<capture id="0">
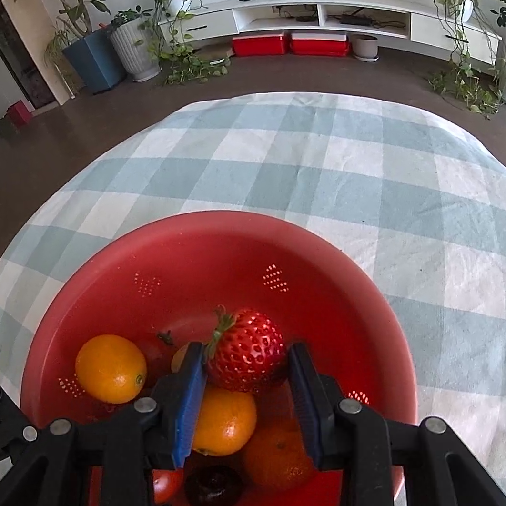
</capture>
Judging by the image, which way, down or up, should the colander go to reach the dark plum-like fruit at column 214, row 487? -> down
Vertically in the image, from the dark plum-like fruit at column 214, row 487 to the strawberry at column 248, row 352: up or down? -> up
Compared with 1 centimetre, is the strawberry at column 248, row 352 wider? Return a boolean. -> true
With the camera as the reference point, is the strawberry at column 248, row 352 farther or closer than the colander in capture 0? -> closer
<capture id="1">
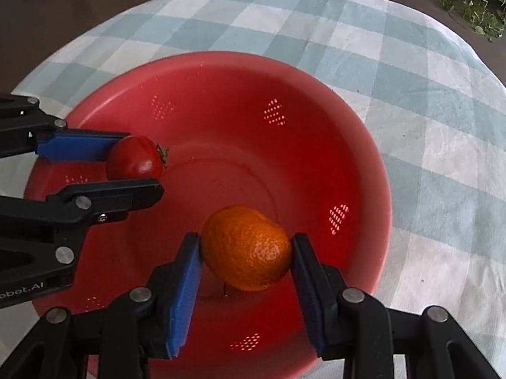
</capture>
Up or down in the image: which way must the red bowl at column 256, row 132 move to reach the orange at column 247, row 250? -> down
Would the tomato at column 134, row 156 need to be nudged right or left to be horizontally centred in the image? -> right
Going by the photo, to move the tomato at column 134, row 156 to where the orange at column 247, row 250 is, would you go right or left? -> right
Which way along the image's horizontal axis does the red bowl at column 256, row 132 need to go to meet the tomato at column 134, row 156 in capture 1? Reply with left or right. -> left
